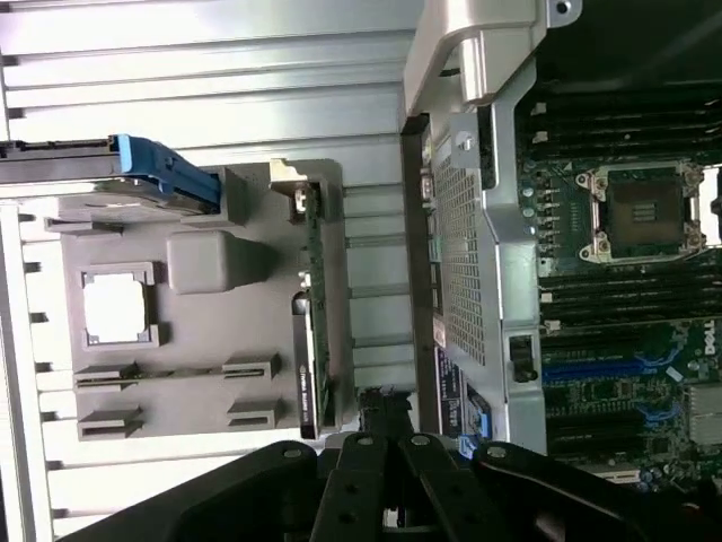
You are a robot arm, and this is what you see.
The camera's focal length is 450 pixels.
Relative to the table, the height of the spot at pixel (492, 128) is 15 centimetres.
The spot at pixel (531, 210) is 2 centimetres above the table.
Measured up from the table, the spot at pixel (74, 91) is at 0 centimetres.
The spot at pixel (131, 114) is 0 centimetres above the table.
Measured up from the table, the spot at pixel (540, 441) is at 17 centimetres.
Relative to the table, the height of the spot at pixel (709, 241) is 2 centimetres.
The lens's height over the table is 35 centimetres.
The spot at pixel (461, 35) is 16 centimetres above the table.
